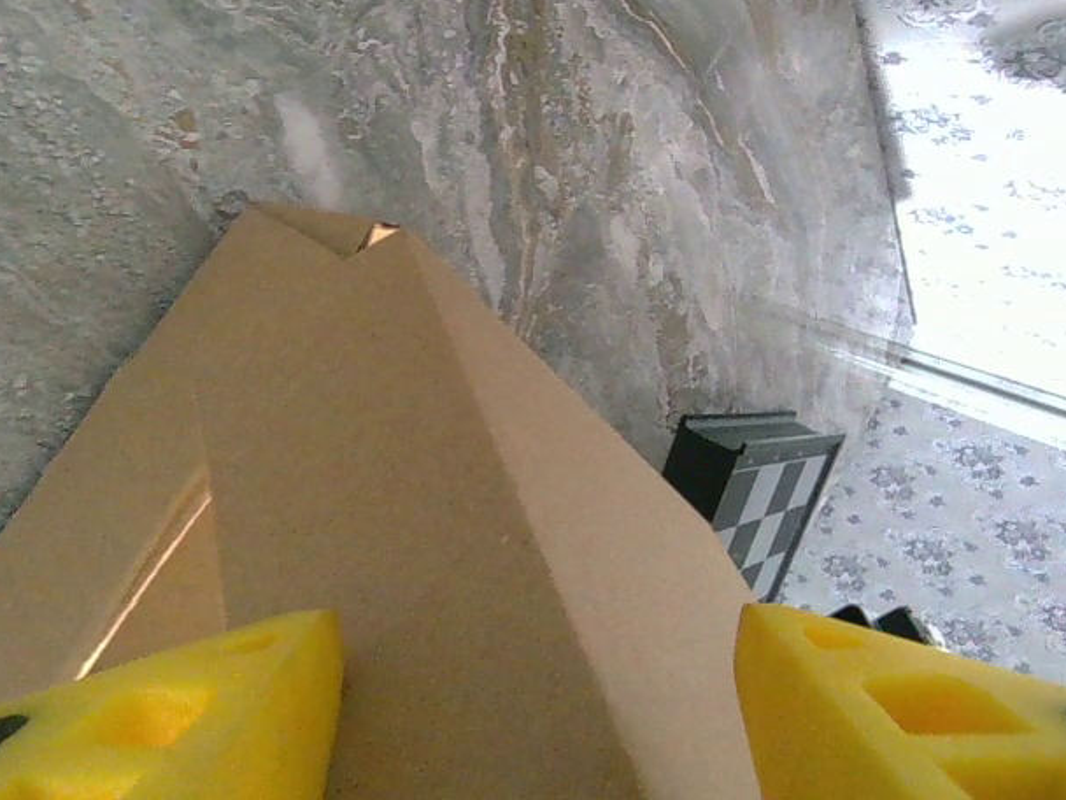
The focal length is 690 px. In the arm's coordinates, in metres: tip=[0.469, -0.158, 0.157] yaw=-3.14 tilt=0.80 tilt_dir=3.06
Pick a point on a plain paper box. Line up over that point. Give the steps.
Plain paper box: at (330, 432)
Going straight down, the gripper lands at: (530, 639)
Gap right in the picture ≈ -0.001 m
Gap up in the picture ≈ 0.012 m
Picture right, in the arm's axes = (cos(yaw), sin(yaw)) = (cos(-3.14), sin(-3.14)) = (-1.000, -0.002)
Picture up, in the arm's axes = (-sin(yaw), cos(yaw)) = (0.002, -1.000)
Move = gap right * picture right + gap up * picture up = -0.001 * (-1.000, -0.002) + 0.012 * (0.002, -1.000) = (0.001, -0.012) m
Target = tip + move = (0.469, -0.158) + (0.001, -0.012) = (0.470, -0.170) m
Distance to move = sqrt(0.001^2 + (-0.012)^2) = 0.012 m
Lined up to begin with (within 0.02 m)? 0.012 < 0.02, so yes
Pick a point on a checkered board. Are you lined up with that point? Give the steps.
Checkered board: at (760, 520)
Going straight down, the gripper lands at: (530, 639)
Gap right in the picture ≈ 0.312 m
Gap up in the picture ≈ -0.225 m (measured parallel to the ground, though from here the point appears above the landing spot)
Picture right, in the arm's axes = (cos(yaw), sin(yaw)) = (cos(-3.14), sin(-3.14)) = (-1.000, -0.002)
Picture up, in the arm's axes = (-sin(yaw), cos(yaw)) = (0.002, -1.000)
Move = gap right * picture right + gap up * picture up = 0.312 * (-1.000, -0.002) + (-0.225) * (0.002, -1.000) = (-0.312, 0.224) m
Target = tip + move = (0.469, -0.158) + (-0.312, 0.224) = (0.157, 0.066) m
Distance to move = sqrt((-0.312)^2 + 0.224^2) = 0.384 m
Lined up (within 0.02 m)? 0.384 >= 0.02, so no
